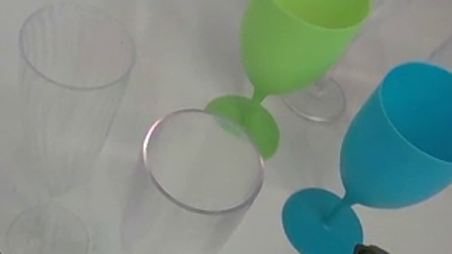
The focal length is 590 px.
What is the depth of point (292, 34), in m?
0.40
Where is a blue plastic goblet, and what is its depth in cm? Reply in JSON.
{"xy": [425, 127], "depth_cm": 41.6}
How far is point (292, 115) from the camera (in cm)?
57.1
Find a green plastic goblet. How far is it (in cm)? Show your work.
Location: (283, 43)
Edges: (244, 19), (324, 74)
Size in the image = √((324 - 244)² + (74 - 19)²) = 97 px
Physical size ≈ 7.1 cm
Depth = focal length · physical size / size in the image = 590 · 7.1 / 97 = 43.2 cm
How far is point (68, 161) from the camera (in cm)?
31.2
